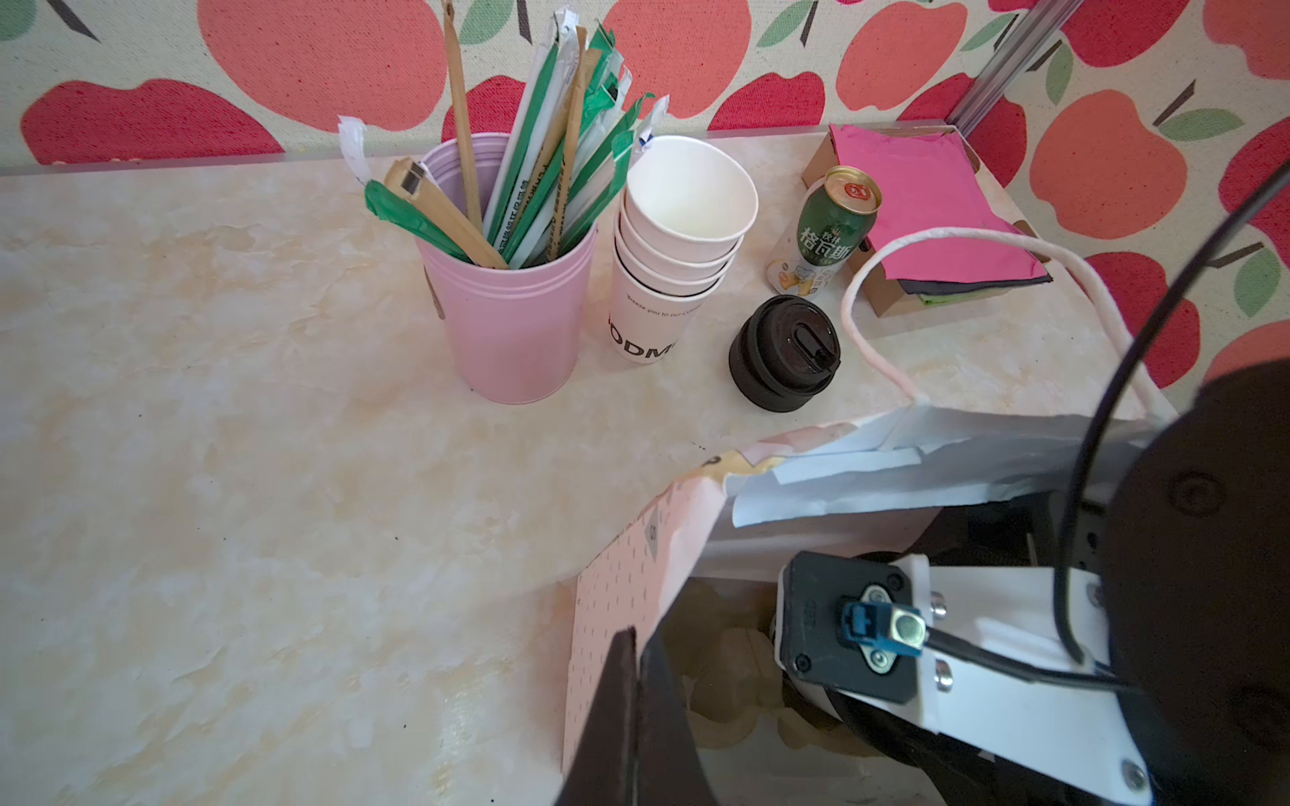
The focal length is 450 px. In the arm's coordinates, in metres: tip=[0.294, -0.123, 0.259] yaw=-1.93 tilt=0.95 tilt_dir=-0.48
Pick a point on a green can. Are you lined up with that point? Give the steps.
Green can: at (835, 219)
Going straight down, the gripper lands at: (570, 648)
Error right in the picture ≈ 0.206 m
Error up in the picture ≈ 0.307 m
Picture right, in the arm's axes = (cos(yaw), sin(yaw)) = (cos(-1.93), sin(-1.93)) = (-0.352, -0.936)
Picture up, in the arm's axes = (-sin(yaw), cos(yaw)) = (0.936, -0.352)
Move = error right × picture right + error up × picture up = 0.206 × (-0.352, -0.936) + 0.307 × (0.936, -0.352) = (0.215, -0.301) m
Target = tip + move = (0.294, -0.123) + (0.215, -0.301) = (0.509, -0.424) m
Length of the move = √(0.215² + (-0.301)²) = 0.370 m
Lined up (within 0.02 m)? 0.370 ≥ 0.02, so no
